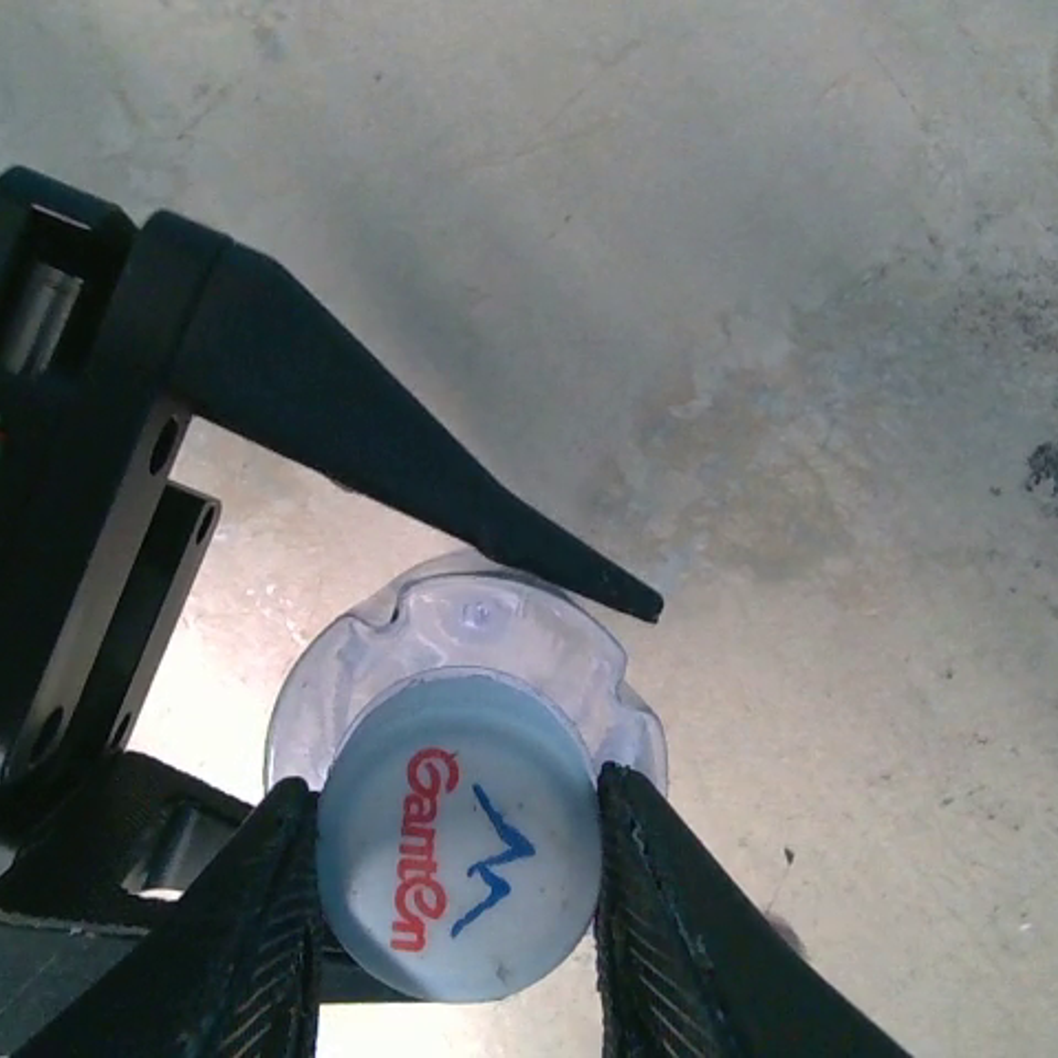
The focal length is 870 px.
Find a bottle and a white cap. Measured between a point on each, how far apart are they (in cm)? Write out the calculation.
Bottle: pixel (457, 715), depth ≈ 9.0 cm
White cap: pixel (457, 814), depth ≈ 8.7 cm
Difference in the image plane ≈ 0.9 cm
Depth difference = 9.0 - 8.7 = 0.3 cm
Distance = sqrt(difference in the image plane^2 + depth difference^2) = sqrt(0.9^2 + 0.3^2) = 0.9 cm
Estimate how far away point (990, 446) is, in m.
0.30
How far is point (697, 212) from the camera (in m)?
0.32
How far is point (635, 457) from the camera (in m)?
0.31
